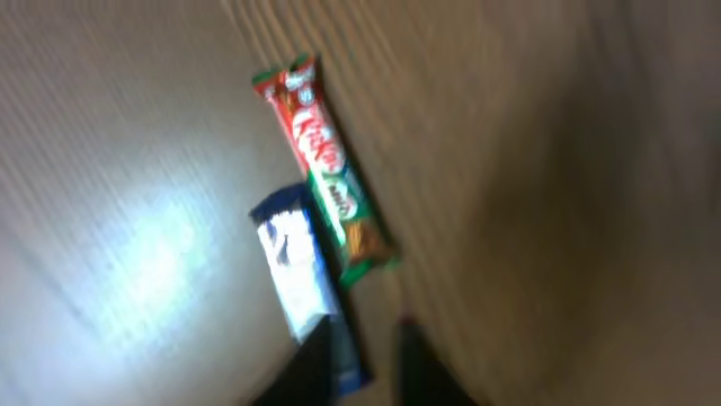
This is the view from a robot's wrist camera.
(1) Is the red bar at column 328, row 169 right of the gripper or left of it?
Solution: left
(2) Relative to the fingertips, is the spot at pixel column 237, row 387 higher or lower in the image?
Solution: lower
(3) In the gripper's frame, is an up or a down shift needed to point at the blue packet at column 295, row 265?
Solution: down
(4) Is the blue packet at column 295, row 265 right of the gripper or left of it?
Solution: left
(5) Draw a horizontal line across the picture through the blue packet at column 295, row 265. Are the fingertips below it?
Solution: yes
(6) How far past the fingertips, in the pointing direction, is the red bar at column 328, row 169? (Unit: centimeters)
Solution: 13.8 centimeters
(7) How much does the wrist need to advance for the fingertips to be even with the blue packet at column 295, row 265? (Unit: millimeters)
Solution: 121 millimeters
